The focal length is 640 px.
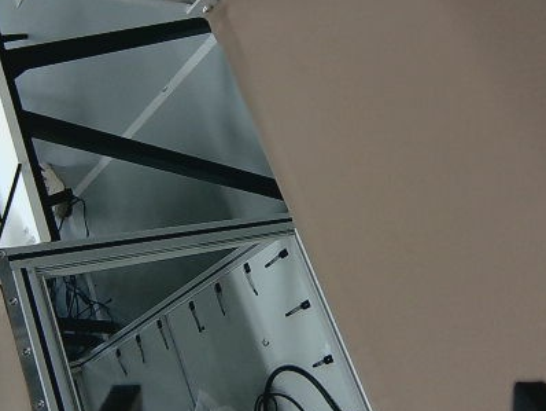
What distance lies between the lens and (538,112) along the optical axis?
1.376 ft

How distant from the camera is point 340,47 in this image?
53.5 cm

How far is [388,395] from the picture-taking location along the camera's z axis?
0.505 meters

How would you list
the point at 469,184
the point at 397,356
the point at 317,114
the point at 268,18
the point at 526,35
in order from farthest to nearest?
the point at 268,18 > the point at 317,114 > the point at 397,356 > the point at 469,184 > the point at 526,35

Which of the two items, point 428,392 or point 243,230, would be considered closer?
point 428,392

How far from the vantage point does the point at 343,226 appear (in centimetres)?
53.5

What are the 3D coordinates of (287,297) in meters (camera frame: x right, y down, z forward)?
(0.036, 0.229, 1.616)

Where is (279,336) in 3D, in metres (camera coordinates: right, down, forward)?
(0.016, 0.329, 1.640)

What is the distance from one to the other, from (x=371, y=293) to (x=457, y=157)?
131mm

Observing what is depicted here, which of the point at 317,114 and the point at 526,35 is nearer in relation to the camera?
the point at 526,35

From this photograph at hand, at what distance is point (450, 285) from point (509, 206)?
0.238 ft

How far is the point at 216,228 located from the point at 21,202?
40.8cm

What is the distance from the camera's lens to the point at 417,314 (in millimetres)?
487

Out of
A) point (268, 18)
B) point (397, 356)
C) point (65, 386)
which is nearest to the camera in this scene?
point (397, 356)

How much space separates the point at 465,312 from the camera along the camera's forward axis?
0.459 meters

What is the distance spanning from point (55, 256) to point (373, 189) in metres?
0.696

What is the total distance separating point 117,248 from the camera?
114.6 centimetres

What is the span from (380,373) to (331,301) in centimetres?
7.1

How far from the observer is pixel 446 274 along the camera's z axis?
470 millimetres

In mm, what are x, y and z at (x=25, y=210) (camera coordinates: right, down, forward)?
(-414, 9, 1071)

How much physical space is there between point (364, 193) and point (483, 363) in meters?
0.156

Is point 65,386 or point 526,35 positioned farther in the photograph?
point 65,386

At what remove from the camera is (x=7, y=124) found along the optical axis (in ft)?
3.629
